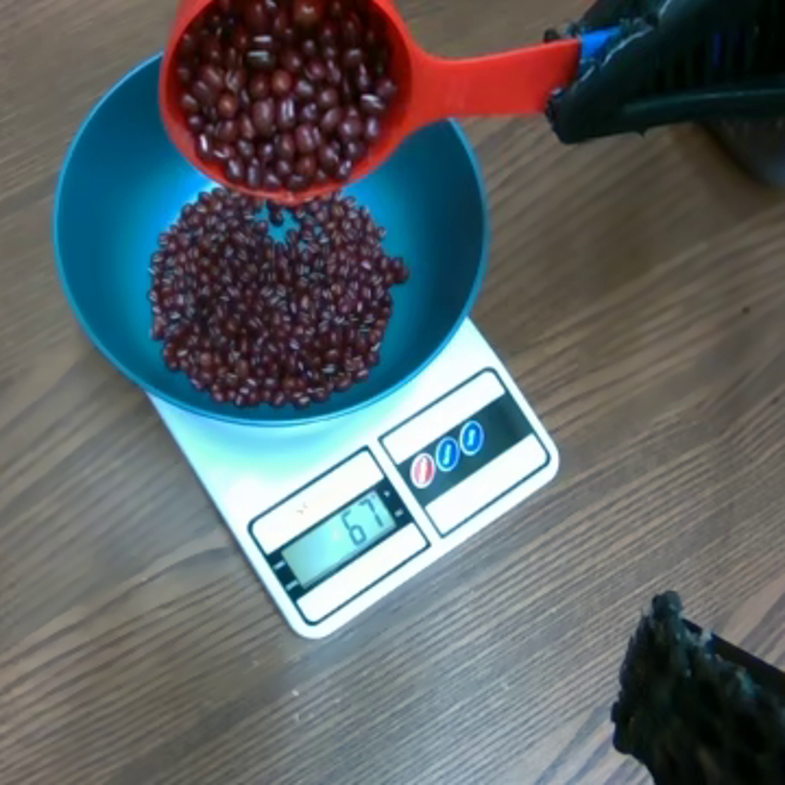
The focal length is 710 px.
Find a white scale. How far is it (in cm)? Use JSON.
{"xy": [354, 493], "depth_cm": 32.9}
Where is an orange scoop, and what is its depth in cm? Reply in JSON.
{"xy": [485, 86], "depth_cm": 18.6}
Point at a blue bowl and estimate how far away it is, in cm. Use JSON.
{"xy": [127, 188], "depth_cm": 31.2}
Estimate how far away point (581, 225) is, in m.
0.392
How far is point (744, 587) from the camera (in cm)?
34.6
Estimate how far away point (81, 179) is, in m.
0.280
